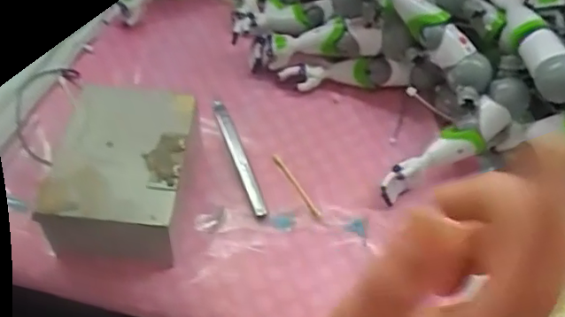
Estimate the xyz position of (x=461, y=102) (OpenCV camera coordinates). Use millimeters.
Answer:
(146, -46, 487)

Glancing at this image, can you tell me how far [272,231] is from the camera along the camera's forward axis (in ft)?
1.519

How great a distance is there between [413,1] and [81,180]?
30.4cm

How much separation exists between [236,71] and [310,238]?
0.611 feet

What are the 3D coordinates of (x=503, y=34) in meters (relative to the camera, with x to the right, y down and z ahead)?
(0.192, -0.108, 0.518)

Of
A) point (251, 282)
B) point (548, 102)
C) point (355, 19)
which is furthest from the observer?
point (355, 19)

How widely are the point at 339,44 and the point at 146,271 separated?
25.4cm

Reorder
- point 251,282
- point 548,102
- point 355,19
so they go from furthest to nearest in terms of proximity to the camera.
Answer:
point 355,19 > point 548,102 > point 251,282

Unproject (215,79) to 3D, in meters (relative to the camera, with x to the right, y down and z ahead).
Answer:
(-0.062, -0.073, 0.554)

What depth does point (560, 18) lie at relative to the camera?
508 millimetres

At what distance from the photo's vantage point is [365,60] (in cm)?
53.4

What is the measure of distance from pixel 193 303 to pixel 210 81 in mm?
215

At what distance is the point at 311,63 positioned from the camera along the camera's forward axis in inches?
21.54

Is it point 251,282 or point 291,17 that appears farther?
point 291,17

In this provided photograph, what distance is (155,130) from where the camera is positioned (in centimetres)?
44.9

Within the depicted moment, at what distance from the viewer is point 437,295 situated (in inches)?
6.95

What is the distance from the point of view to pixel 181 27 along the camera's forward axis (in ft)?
1.977

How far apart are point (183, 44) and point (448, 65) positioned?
0.826ft

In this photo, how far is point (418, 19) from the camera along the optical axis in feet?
1.583

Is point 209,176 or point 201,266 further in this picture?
point 209,176

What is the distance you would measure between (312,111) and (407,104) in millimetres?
88

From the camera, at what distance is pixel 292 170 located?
49.9 centimetres

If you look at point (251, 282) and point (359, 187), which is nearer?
point (251, 282)
